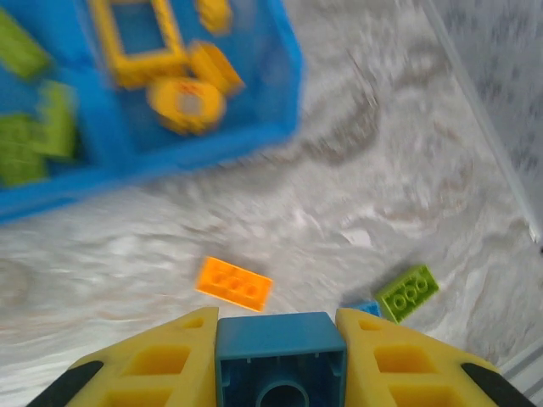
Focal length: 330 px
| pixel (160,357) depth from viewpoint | 7.1 cm. |
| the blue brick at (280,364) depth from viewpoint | 8.0 cm. |
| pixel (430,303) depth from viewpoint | 36.9 cm. |
